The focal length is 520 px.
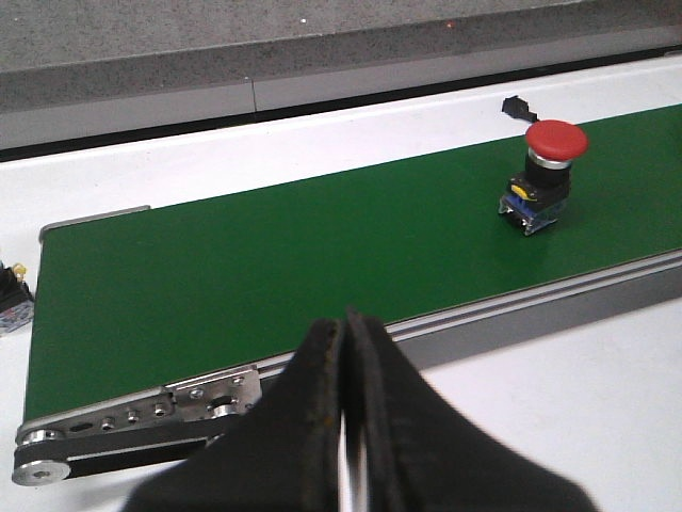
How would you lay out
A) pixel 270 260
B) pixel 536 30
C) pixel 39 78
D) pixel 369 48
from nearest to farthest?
1. pixel 270 260
2. pixel 39 78
3. pixel 369 48
4. pixel 536 30

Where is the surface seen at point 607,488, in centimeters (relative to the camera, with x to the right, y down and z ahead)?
(16.5, 15.8, 32.6)

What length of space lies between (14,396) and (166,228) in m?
0.16

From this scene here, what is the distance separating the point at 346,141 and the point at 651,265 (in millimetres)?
314

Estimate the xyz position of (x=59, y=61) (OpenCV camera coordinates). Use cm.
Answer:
(-26.3, -15.9, 48.9)

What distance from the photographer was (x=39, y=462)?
0.27 m

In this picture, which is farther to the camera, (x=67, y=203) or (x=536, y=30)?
(x=536, y=30)

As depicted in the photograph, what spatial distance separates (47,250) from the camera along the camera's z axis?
1.213 ft

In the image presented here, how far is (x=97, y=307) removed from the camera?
1.106 ft

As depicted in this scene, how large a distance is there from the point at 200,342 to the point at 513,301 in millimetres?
202

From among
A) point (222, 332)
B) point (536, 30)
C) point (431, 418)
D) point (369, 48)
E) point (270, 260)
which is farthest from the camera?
point (536, 30)

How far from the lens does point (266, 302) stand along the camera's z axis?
339mm

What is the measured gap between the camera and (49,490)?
32.8 centimetres

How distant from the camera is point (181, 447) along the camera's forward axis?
1.009 feet

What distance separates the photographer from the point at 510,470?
0.06 m

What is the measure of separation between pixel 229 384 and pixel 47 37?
41.1 cm

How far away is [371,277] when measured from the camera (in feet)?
1.15

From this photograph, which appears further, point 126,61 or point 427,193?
point 126,61

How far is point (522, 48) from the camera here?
62.2cm

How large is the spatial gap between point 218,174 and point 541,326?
0.33 meters

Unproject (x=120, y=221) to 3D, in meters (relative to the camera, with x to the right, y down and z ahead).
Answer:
(-0.163, -0.008, 0.388)

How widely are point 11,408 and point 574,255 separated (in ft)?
1.33

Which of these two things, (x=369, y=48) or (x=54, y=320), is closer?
(x=54, y=320)
